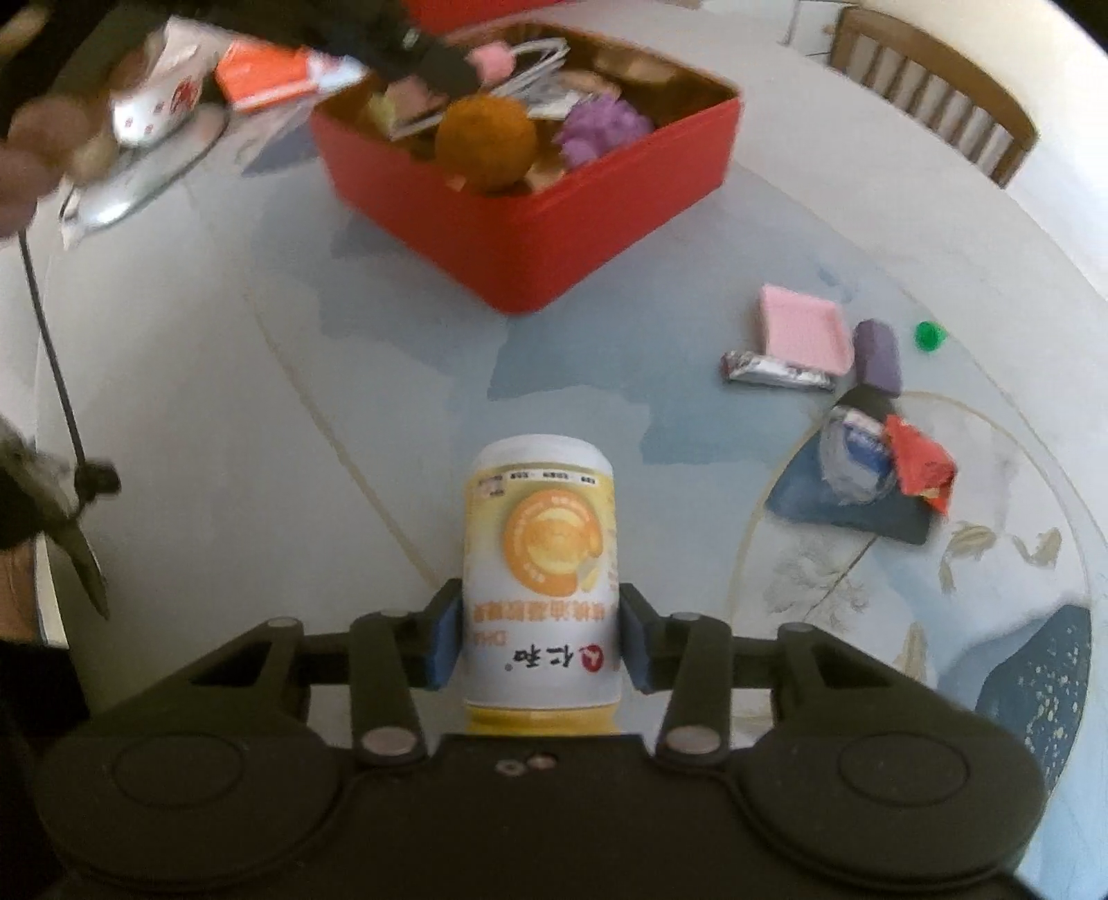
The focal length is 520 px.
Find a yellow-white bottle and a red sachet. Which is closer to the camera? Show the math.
Yellow-white bottle: pixel (540, 579), depth ≈ 11.2 cm
Red sachet: pixel (925, 466), depth ≈ 17.1 cm
Comparison: 11.2 < 17.1
Closer: yellow-white bottle
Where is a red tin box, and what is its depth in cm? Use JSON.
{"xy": [521, 251], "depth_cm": 18.9}
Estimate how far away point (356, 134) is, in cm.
19.9
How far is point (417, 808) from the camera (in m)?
0.045
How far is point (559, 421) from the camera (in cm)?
20.8
